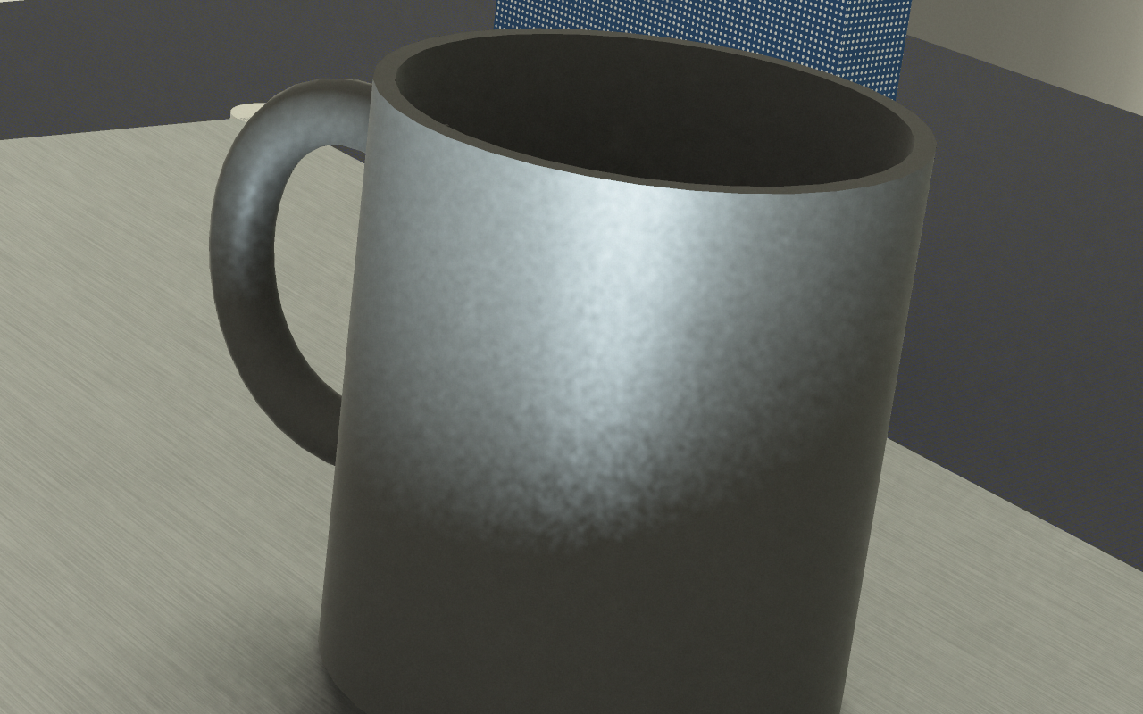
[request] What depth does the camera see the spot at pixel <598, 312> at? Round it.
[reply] 0.4m.
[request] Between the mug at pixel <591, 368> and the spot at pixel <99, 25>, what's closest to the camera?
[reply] The mug at pixel <591, 368>.
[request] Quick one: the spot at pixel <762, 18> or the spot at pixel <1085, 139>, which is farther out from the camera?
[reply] The spot at pixel <1085, 139>.
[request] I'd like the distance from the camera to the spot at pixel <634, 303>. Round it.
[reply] 0.4m.
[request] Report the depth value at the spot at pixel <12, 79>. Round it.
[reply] 5.3m.
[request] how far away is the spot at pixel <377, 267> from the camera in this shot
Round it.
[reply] 0.4m.
